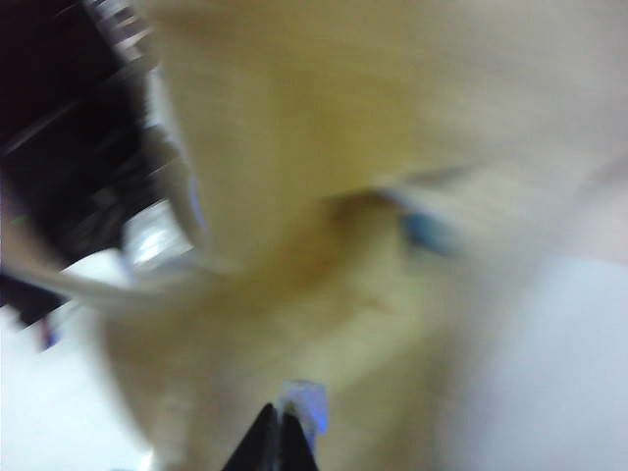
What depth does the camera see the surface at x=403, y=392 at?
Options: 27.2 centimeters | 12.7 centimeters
27.2 centimeters
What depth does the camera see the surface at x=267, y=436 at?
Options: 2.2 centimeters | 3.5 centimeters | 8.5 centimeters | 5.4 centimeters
8.5 centimeters
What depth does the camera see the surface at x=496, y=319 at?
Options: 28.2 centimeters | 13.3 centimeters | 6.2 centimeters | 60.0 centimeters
28.2 centimeters
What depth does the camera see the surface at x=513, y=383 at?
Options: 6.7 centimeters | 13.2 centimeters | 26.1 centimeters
26.1 centimeters
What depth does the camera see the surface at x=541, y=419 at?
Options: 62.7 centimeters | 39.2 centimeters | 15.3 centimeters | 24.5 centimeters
24.5 centimeters
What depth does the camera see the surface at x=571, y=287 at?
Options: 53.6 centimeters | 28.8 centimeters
28.8 centimeters
